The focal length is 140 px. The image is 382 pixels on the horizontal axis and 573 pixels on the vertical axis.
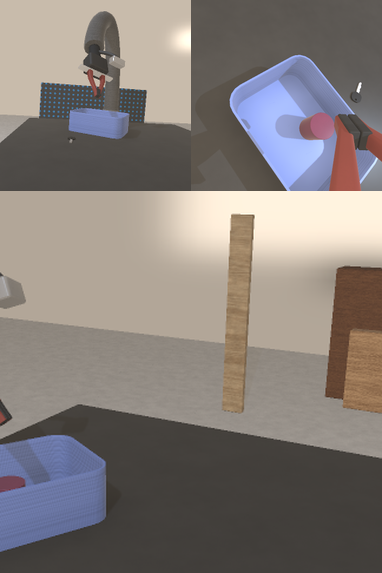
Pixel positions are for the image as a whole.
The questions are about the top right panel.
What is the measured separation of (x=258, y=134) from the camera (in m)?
0.197

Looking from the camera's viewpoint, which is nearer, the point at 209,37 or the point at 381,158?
the point at 381,158

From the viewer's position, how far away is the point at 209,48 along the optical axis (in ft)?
0.735

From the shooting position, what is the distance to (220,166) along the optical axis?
0.178m

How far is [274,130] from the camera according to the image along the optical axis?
0.204 metres

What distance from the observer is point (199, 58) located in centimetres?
21.5

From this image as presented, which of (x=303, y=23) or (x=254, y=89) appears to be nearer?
(x=254, y=89)

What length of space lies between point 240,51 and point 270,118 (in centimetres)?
12.2

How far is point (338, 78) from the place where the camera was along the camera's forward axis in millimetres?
263

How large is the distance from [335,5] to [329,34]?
0.311 ft

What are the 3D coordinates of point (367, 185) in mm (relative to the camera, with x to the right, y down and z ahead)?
(125, 139, 212)

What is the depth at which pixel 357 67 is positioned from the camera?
28.3cm

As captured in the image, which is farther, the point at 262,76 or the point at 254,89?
the point at 254,89

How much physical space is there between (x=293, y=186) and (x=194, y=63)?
0.224m

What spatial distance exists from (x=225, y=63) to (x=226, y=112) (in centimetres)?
7.7

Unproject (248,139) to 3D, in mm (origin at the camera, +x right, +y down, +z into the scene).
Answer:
(-52, 62, 195)

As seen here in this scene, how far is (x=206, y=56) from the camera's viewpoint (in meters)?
0.219
